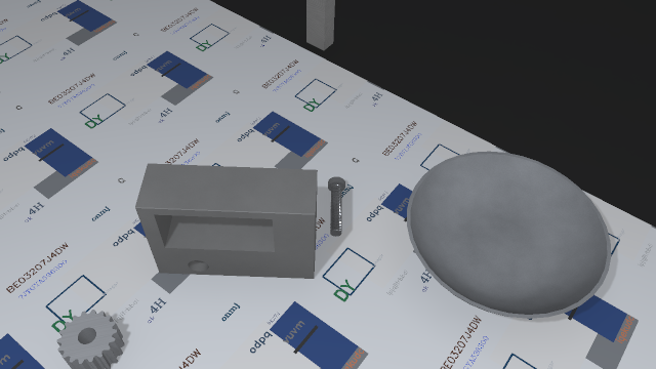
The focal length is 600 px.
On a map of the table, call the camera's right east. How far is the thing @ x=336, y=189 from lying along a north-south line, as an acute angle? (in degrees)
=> approx. 1°
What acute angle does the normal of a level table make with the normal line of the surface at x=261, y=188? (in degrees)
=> approx. 0°
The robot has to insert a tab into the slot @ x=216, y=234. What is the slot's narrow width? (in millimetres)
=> approx. 43 millimeters
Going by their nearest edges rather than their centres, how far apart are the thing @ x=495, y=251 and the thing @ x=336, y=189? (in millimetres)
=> approx. 58 millimeters
